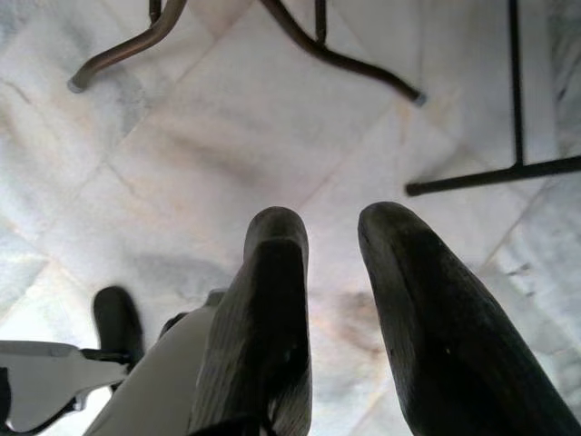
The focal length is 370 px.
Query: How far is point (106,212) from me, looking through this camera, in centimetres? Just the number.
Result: 64.2
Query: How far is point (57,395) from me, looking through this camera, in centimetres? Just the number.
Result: 38.5
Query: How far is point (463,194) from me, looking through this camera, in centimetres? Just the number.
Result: 67.8
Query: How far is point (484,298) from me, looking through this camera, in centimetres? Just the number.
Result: 6.2
